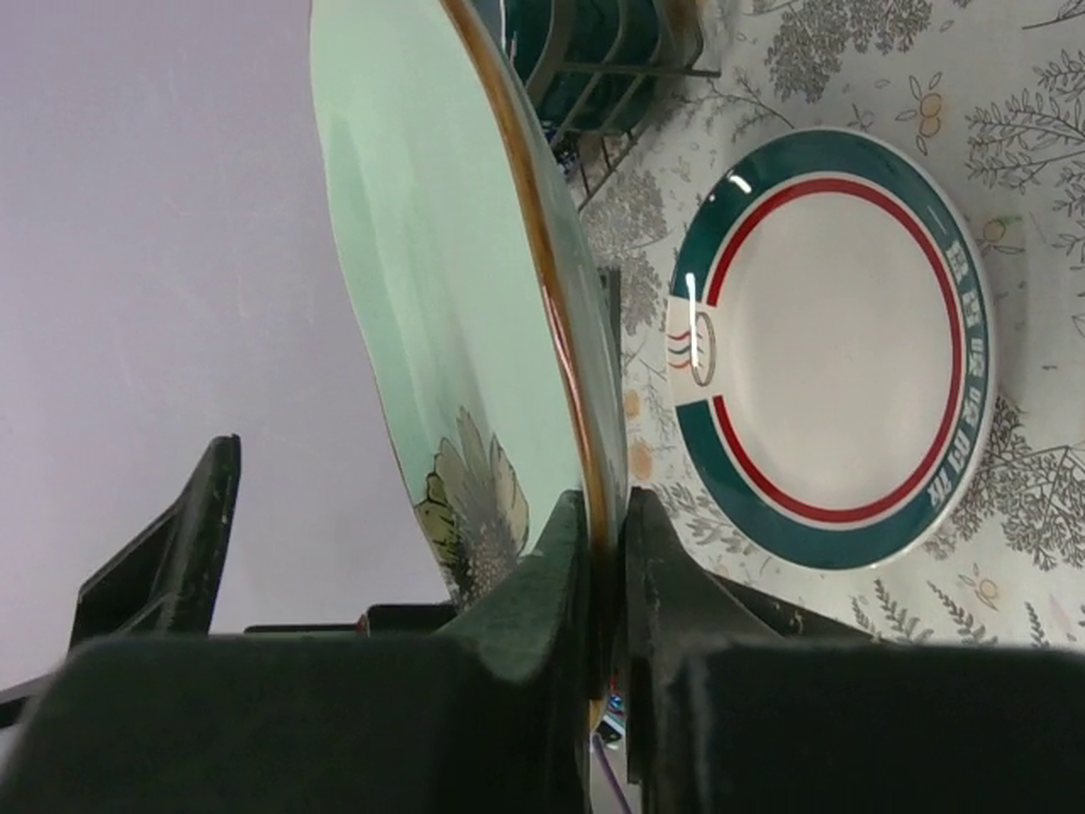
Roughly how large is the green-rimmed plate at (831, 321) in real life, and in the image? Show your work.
Actual size ≈ 19.1 cm
Edges: (811, 129), (849, 567)
Size in pixels = √((849 - 811)² + (567 - 129)²) = 440 px
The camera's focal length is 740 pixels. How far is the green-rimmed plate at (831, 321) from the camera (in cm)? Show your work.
Distance from the camera = focal length · actual size / size in pixels = 740 · 19.1 / 440 = 32.1 cm
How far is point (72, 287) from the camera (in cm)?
65.2
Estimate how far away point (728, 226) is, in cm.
37.7
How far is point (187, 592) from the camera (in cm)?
16.6
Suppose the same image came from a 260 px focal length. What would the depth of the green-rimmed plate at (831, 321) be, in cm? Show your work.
Distance from the camera = focal length · actual size / size in pixels = 260 · 19.1 / 440 = 11.3 cm
